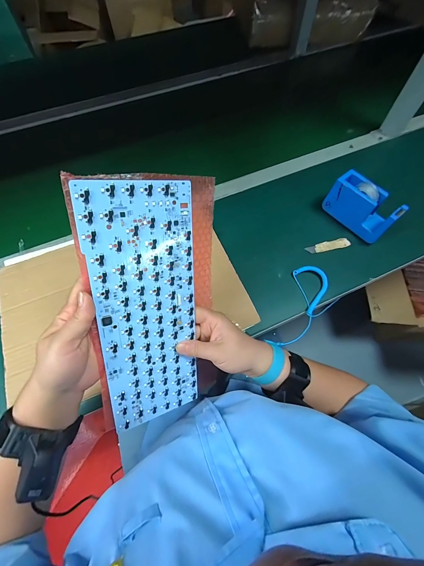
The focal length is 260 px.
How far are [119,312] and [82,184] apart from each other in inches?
5.38

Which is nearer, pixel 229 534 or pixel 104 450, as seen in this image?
pixel 229 534

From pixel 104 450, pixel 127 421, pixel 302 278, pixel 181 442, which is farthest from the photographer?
pixel 104 450

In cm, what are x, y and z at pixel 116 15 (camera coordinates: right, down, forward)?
(-65.3, -181.8, 170.9)

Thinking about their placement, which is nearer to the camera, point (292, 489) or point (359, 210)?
point (292, 489)

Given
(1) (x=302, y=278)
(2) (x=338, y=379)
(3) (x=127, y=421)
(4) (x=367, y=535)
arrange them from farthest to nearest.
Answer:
(1) (x=302, y=278) > (2) (x=338, y=379) > (3) (x=127, y=421) > (4) (x=367, y=535)

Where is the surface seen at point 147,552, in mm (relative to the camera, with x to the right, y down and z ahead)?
(-49, 203, 195)

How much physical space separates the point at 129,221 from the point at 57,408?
8.42 inches

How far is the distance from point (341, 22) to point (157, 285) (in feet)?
3.496

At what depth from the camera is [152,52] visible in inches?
45.97

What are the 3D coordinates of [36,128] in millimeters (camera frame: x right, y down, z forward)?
(-510, -451, 733)

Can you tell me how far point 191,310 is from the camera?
0.340 meters

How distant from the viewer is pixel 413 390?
1149 millimetres

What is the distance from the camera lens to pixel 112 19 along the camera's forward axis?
173.2cm

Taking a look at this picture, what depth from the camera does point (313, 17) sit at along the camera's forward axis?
744 mm

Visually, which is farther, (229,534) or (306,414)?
(306,414)

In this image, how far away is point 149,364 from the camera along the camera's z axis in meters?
0.331

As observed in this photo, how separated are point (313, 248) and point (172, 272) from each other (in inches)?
12.73

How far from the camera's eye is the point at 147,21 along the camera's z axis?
160.4cm

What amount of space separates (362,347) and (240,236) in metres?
1.001

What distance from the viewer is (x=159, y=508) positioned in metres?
0.218

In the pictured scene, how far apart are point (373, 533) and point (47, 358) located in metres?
0.289

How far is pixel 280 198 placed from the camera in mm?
603
